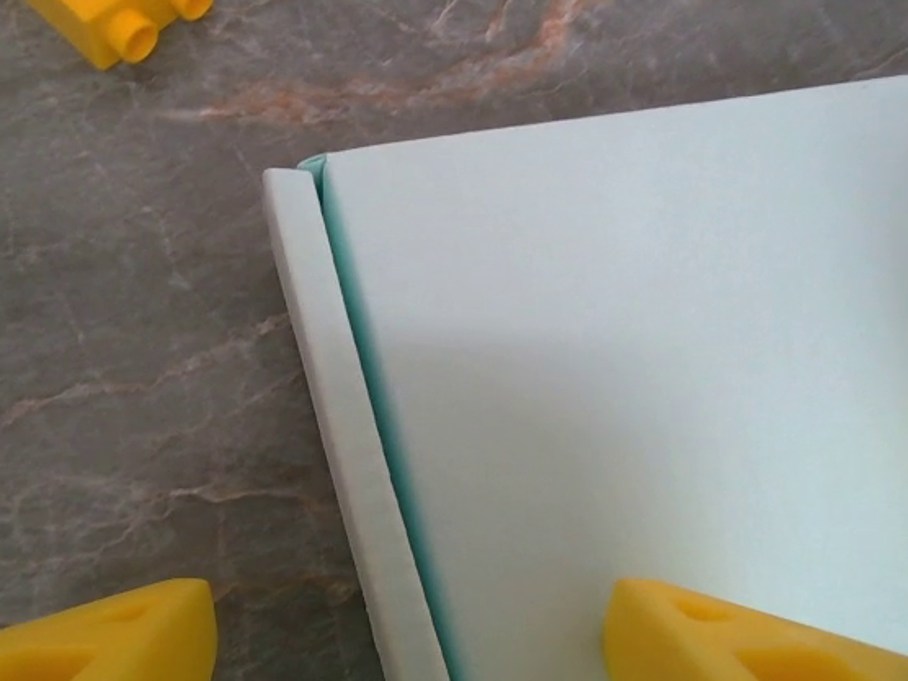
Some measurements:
Annotating this image, I draw a line starting at the yellow toy block at [115, 15] and ending at the gripper. Does it head right or left?
=> Right.
Which way must the camera pan, left or right, for the paper box at [621, 387] to leave the frame without ever passing the middle?
=> Left.
To move the yellow toy block at [115, 15] away from the middle of the image, do I slide it left or right?
=> Left.
